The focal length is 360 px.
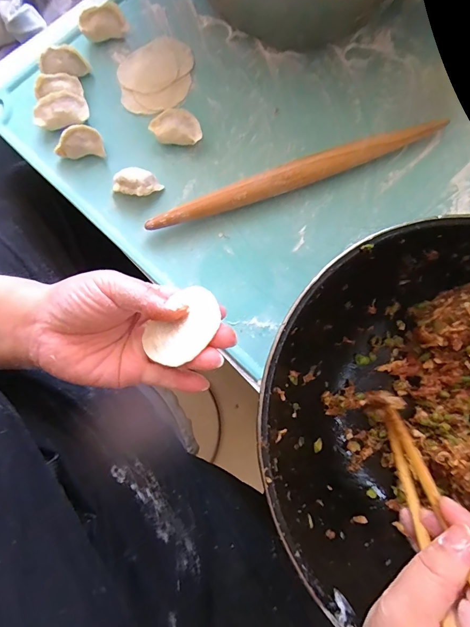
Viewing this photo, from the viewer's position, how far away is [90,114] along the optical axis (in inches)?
15.17

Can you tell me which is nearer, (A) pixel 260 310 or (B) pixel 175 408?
(A) pixel 260 310

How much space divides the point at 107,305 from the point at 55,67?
315mm

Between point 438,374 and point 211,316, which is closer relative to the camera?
point 211,316

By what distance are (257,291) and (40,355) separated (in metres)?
0.201

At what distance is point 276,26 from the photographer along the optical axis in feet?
1.261

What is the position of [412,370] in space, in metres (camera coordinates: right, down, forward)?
(0.163, 0.053, 0.328)

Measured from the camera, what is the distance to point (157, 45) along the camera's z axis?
0.405 m

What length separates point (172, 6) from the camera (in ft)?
1.359

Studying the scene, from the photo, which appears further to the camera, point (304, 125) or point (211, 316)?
point (304, 125)

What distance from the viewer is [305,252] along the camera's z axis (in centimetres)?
36.2

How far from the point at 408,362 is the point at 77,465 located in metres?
0.294

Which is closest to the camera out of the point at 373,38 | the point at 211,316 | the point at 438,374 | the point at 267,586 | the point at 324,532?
the point at 211,316

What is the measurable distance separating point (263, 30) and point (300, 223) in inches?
8.54

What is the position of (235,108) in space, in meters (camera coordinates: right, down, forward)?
(0.001, -0.224, 0.390)

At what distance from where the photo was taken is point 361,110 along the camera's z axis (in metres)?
0.391

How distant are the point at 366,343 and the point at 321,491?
0.454ft

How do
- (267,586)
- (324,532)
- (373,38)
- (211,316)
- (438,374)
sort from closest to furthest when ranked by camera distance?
1. (211,316)
2. (324,532)
3. (438,374)
4. (267,586)
5. (373,38)

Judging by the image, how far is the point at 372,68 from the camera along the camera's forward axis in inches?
15.77

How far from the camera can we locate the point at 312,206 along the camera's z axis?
372 millimetres

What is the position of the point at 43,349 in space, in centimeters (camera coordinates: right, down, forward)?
(-12.1, 2.3, 22.4)

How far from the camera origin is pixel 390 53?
40.5 centimetres

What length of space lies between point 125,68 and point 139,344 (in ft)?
1.110
